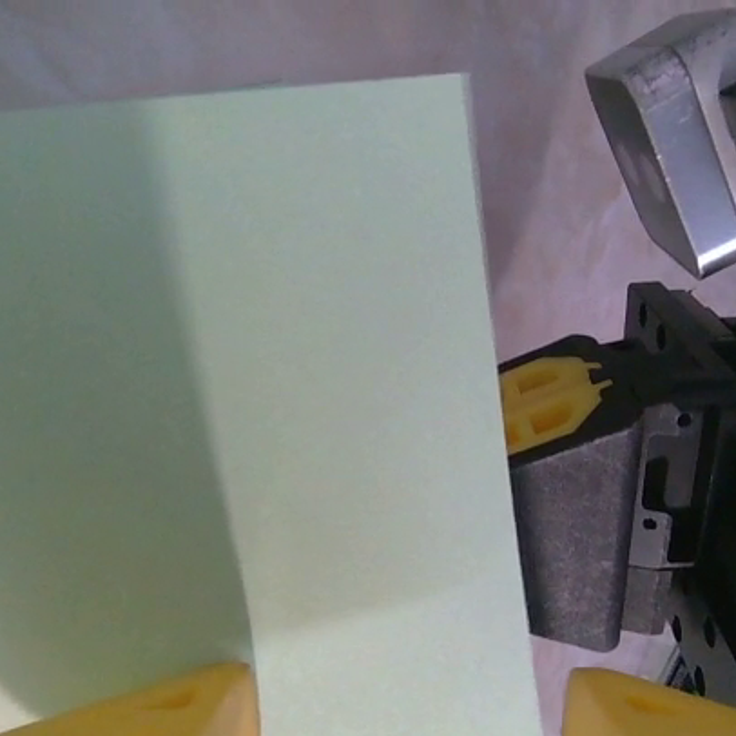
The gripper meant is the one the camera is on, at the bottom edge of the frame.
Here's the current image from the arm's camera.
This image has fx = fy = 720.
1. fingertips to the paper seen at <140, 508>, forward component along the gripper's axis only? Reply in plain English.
Measured along the approach axis, the fingertips are short of the paper seen at <140, 508> by 0.6 cm.
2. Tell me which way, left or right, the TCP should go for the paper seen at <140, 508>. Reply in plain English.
The paper seen at <140, 508> lies to the gripper's left.
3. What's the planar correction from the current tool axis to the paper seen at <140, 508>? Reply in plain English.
In the end effector's frame, pointing the fingers straight at the paper seen at <140, 508> calls for a shift of 3.4 cm to the left and 2.6 cm up.
